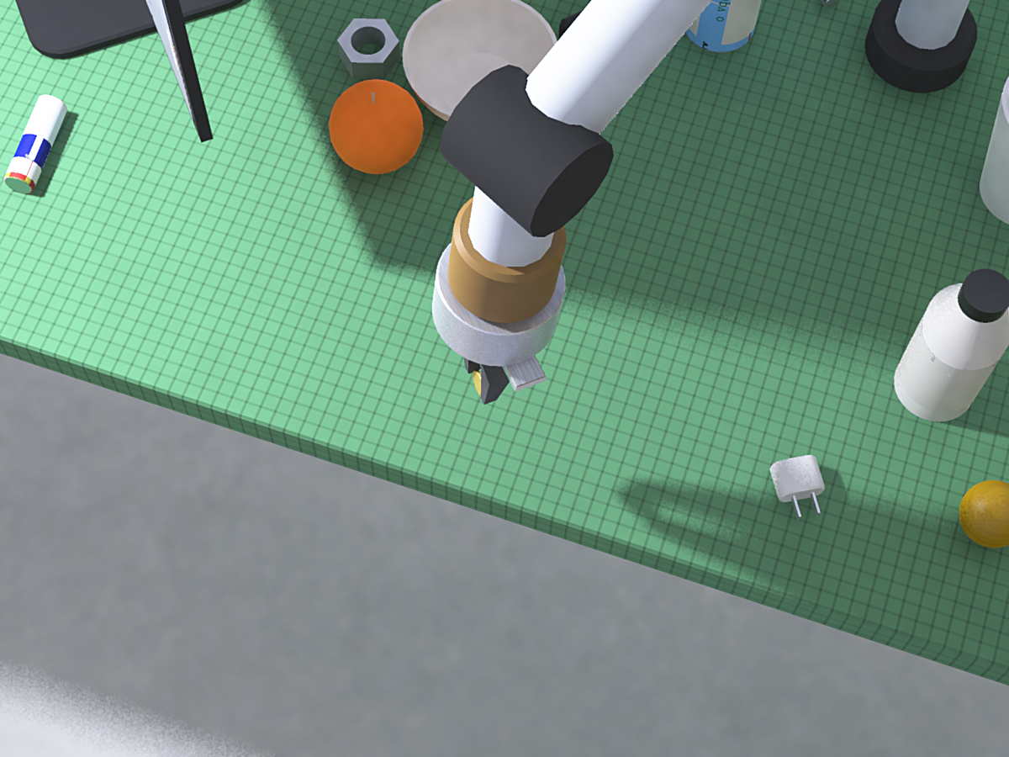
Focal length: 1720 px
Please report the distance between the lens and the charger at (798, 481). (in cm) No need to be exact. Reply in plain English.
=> Approximately 110 centimeters.
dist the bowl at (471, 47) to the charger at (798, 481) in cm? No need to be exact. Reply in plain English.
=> Best guess: 40 centimeters.
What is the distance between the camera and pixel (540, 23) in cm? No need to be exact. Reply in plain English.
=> Estimated at 122 centimeters.
